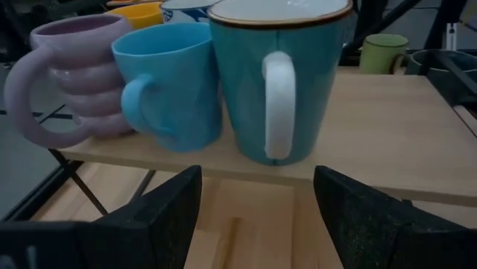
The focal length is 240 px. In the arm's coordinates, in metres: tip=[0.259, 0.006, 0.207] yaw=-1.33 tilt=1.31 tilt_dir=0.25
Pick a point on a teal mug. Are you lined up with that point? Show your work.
Teal mug: pixel (276, 82)
Going straight down, the gripper lands at: (263, 260)
Error right in the picture ≈ 0.010 m
Error up in the picture ≈ 0.039 m
Picture right, in the arm's axes = (cos(yaw), sin(yaw)) = (cos(-1.33), sin(-1.33)) = (0.238, -0.971)
Picture up, in the arm's axes = (-sin(yaw), cos(yaw)) = (0.971, 0.238)
Move = error right × picture right + error up × picture up = 0.010 × (0.238, -0.971) + 0.039 × (0.971, 0.238) = (0.040, 0.000) m
New position = tip + move = (0.259, 0.006) + (0.040, 0.000) = (0.299, 0.006) m
Length of the move = √(0.040² + 0.000²) = 0.040 m
Lined up (within 0.02 m)? 0.040 ≥ 0.02, so no
